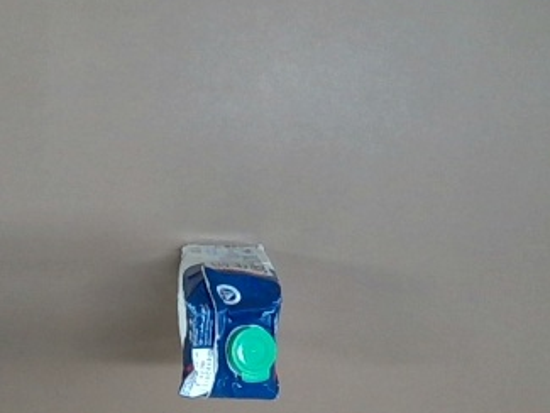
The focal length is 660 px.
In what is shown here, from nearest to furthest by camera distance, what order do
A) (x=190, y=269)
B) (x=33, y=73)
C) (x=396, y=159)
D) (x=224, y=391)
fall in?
(x=224, y=391)
(x=190, y=269)
(x=33, y=73)
(x=396, y=159)

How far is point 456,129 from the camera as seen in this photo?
2.054 feet

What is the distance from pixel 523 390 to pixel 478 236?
0.16 m

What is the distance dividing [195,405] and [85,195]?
0.23 meters

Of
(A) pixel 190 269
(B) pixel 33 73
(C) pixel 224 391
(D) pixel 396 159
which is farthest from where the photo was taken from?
(D) pixel 396 159

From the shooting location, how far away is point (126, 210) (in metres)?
0.59

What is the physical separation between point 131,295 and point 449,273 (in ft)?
0.99

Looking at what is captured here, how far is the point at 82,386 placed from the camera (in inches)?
23.74

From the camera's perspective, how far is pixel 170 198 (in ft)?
1.96

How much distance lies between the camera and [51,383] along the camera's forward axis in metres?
0.60

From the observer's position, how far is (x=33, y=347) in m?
0.59

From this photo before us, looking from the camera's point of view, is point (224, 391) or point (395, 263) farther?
point (395, 263)

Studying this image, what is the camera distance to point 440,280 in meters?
0.64

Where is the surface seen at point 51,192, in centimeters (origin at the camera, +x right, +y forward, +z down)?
(-20.5, 58.4, -1.3)

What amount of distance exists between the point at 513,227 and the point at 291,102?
24.1 cm

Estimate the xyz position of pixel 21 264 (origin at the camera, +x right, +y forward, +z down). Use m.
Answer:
(-0.236, 0.586, 0.054)

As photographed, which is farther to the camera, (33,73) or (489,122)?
(489,122)

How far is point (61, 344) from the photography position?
59.7cm

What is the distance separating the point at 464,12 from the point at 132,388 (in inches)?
18.17

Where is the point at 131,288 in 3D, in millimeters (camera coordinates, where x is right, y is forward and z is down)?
(-135, 601, 77)

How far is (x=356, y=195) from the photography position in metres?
0.62

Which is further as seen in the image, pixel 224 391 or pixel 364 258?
pixel 364 258

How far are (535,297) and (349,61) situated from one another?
0.29 metres
